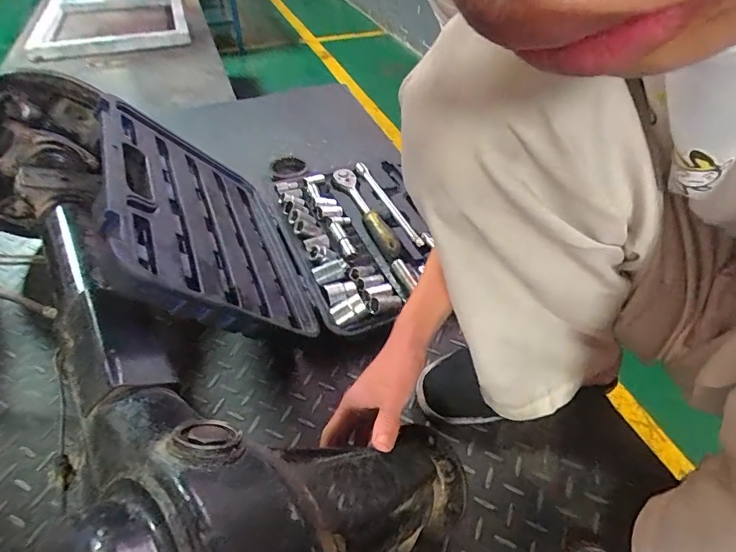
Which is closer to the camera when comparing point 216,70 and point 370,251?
point 370,251

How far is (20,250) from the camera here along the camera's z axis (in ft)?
2.45

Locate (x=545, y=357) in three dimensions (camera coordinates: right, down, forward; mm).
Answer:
(161, 74, 410)

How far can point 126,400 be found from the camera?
1.152ft

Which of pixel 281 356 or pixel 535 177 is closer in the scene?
pixel 535 177

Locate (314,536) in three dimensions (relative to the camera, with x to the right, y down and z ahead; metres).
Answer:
(-0.031, 0.152, 0.265)

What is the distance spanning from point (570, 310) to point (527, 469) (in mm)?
267

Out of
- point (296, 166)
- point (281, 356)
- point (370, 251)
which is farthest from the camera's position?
point (296, 166)

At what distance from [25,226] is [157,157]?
0.961 feet

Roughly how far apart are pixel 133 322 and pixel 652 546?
459 millimetres

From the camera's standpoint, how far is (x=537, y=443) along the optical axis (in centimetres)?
52.9

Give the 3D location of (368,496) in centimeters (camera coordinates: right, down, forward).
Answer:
(0.0, 16.3, 33.6)

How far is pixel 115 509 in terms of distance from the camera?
0.27m

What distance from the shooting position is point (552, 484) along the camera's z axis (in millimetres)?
498

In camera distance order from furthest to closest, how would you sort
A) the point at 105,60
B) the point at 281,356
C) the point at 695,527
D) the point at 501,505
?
the point at 105,60, the point at 281,356, the point at 501,505, the point at 695,527

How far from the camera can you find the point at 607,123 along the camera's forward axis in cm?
22.2

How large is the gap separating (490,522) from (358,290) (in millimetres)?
325

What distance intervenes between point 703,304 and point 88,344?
0.51 m

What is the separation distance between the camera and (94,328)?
0.40 meters

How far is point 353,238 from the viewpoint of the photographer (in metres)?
0.74

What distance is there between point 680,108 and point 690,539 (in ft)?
0.91

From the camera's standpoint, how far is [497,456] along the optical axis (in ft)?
1.70

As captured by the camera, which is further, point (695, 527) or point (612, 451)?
point (612, 451)
